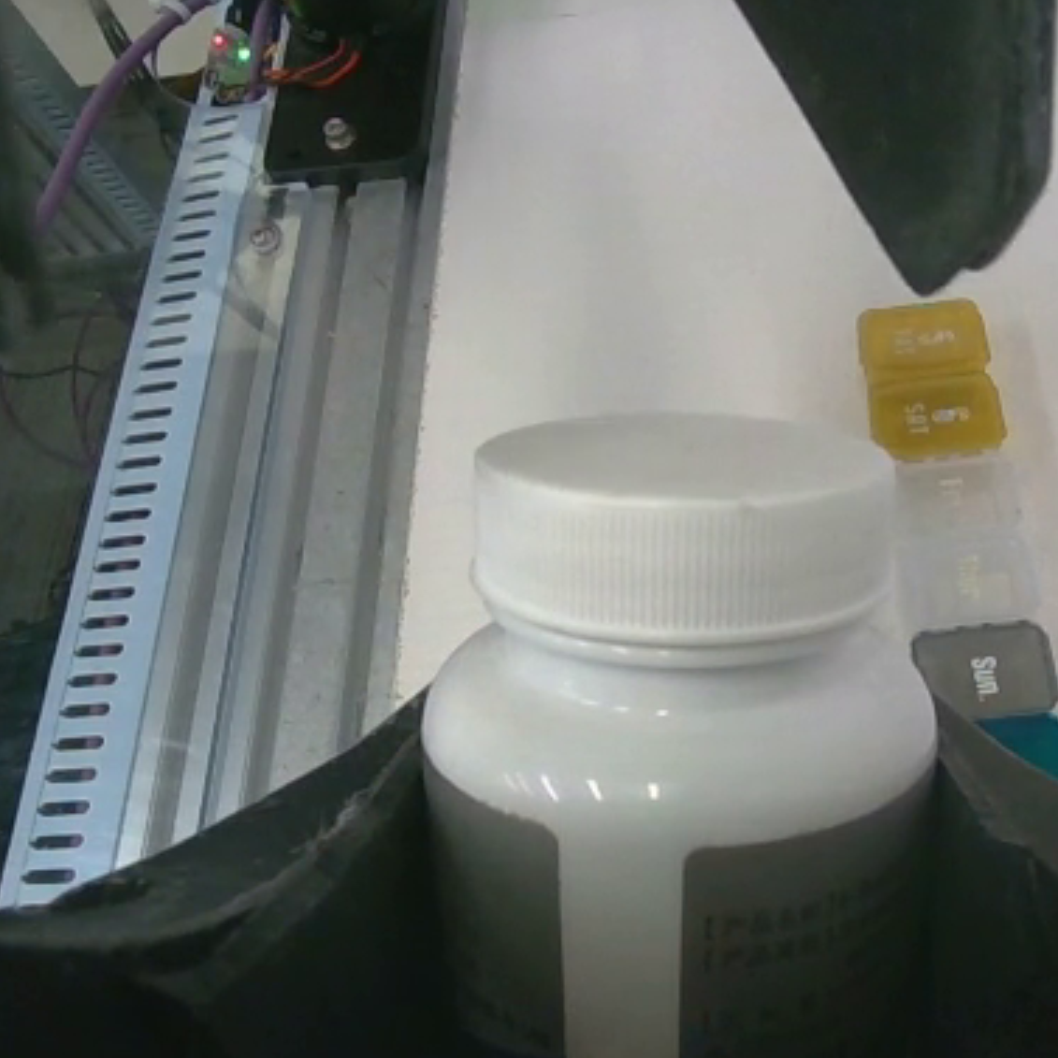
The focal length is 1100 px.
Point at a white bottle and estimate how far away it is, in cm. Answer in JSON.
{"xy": [683, 809], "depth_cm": 8.9}
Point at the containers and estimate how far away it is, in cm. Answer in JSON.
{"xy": [961, 514], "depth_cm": 35.6}
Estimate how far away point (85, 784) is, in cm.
36.0
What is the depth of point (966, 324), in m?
0.363
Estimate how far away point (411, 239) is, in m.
0.447
